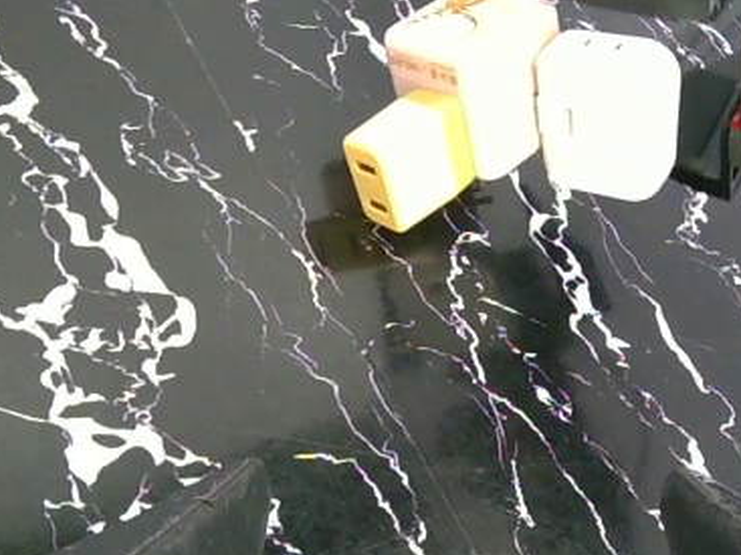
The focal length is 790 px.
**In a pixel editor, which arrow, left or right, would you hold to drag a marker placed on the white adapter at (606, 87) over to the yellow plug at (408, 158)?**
Left

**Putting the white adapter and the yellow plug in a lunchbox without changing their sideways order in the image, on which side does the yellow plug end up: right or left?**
Left

